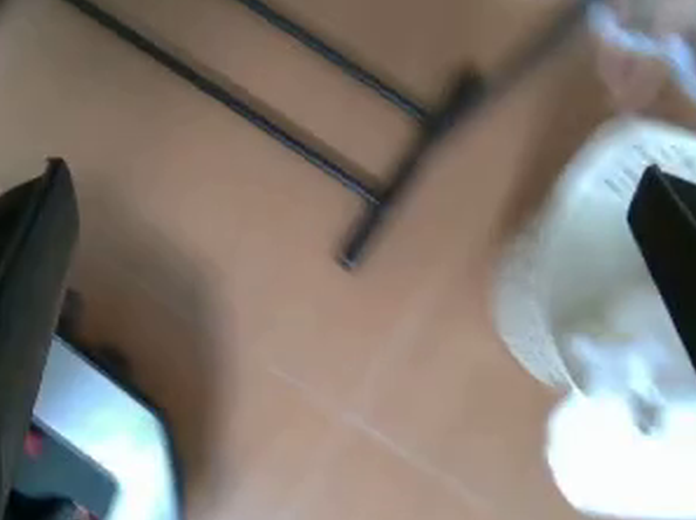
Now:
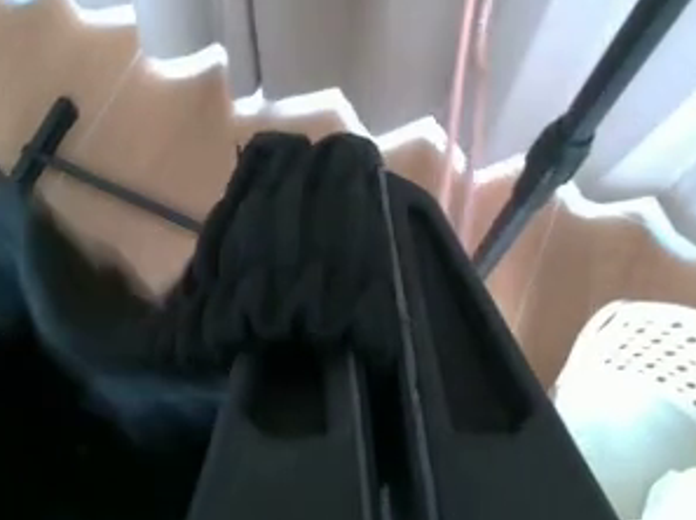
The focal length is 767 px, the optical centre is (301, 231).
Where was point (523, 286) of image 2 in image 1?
[542, 100]
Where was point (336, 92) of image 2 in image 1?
out of view
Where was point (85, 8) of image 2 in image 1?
out of view
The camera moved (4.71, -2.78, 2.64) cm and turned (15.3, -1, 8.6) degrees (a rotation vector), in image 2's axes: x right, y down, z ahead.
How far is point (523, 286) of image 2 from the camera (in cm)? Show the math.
Same point in image 1: (542, 100)
Lens distortion: small
Without the rotation = (542, 100) rotated by (-15.3, 1, -8.6) degrees = (546, 270)
Disparity in x = 546 − 523 = 23 px
Pixels from centre = 546 − 301 = 245 px
Depth = (focal length × move right − pixels from centre × move ahead) ÷ disparity = (767 × 4.71 − 245 × 2.64) ÷ 23 = (3612.57 − 646.8) ÷ 23 = 2965.77 ÷ 23 = 128.9 cm
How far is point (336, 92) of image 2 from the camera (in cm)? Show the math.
Same point in image 1: out of view, so can't triangulate
Depth by eye ≈ 141.2 cm
